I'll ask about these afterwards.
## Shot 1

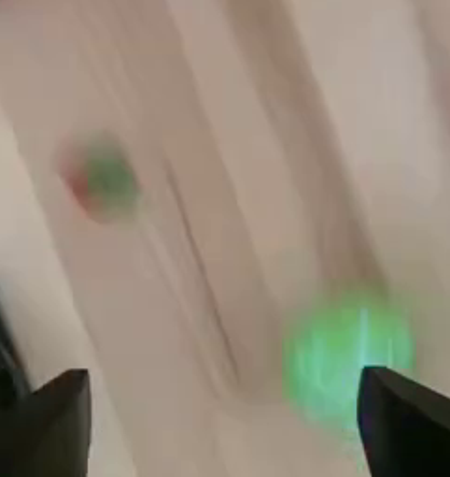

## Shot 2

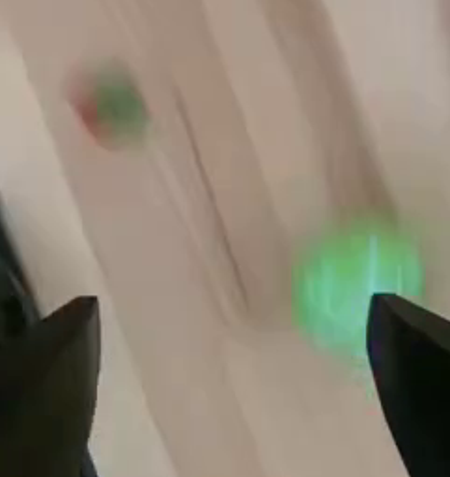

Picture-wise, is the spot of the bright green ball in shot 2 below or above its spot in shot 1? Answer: Above
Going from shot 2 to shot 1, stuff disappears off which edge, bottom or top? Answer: Bottom
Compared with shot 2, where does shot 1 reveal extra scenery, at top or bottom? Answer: Top
